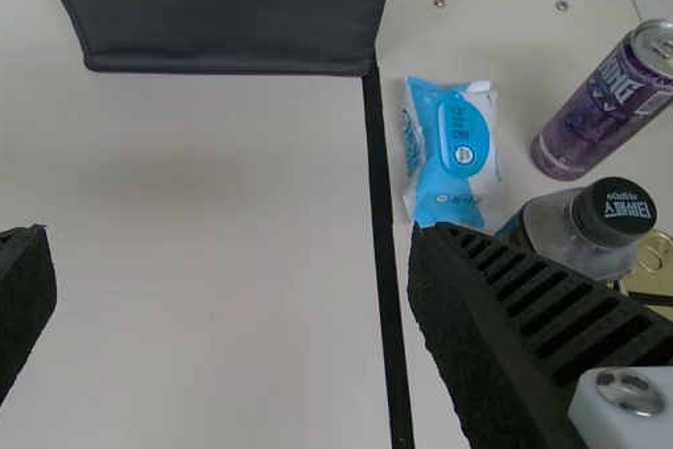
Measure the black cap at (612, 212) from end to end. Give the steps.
Actual size ≈ 4.2 cm
Endpoints: (583, 234), (644, 190)
Size in pixels = sqrt((644 - 583)^2 + (234 - 190)^2) = 75 px
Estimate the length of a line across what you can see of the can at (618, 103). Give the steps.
Actual size ≈ 5.7 cm
Endpoints: (593, 73), (640, 130)
Size in pixels = sqrt((640 - 593)^2 + (130 - 73)^2) = 74 px
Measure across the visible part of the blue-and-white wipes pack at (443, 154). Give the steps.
Actual size ≈ 7.7 cm
Endpoints: (407, 155), (497, 153)
Size in pixels = sqrt((497 - 407)^2 + (155 - 153)^2) = 90 px
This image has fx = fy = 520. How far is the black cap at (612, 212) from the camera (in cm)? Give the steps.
Distance from the camera = focal length * actual size / size in pixels = 520 * 4.2 / 75 = 29.1 cm
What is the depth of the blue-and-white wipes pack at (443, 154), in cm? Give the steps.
Distance from the camera = focal length * actual size / size in pixels = 520 * 7.7 / 90 = 44.5 cm
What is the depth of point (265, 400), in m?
0.408
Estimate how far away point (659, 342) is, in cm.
7.0
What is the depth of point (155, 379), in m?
0.414
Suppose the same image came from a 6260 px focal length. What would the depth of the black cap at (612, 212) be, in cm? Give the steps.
Distance from the camera = focal length * actual size / size in pixels = 6260 * 4.2 / 75 = 350.6 cm
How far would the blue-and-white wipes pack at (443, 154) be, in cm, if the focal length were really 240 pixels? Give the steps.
Distance from the camera = focal length * actual size / size in pixels = 240 * 7.7 / 90 = 20.5 cm
